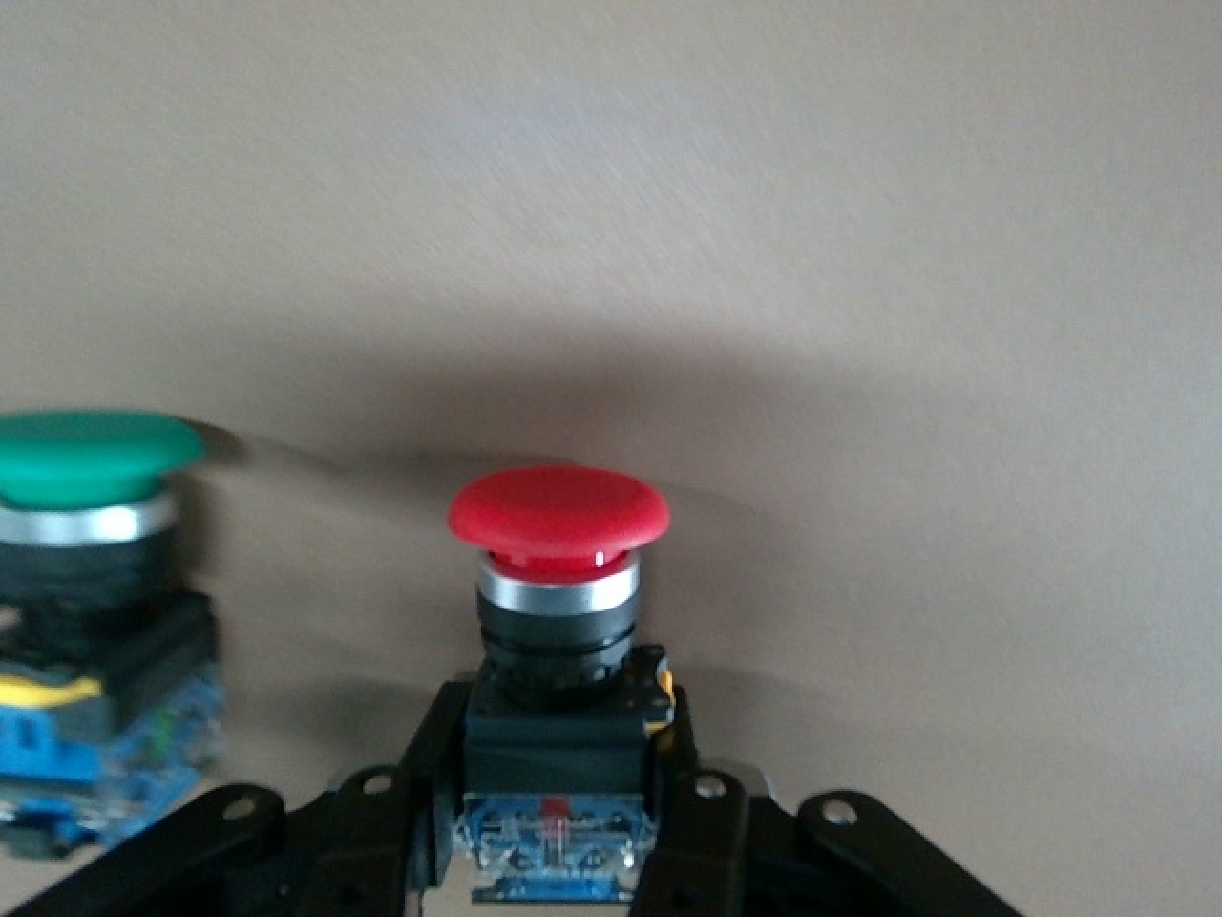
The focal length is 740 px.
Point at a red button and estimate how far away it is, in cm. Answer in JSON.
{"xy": [548, 520], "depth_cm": 12.1}
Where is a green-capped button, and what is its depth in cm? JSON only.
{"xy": [65, 459], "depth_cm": 11.8}
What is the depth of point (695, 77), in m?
0.132
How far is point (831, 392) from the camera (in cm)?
14.5
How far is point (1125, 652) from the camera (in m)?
0.159
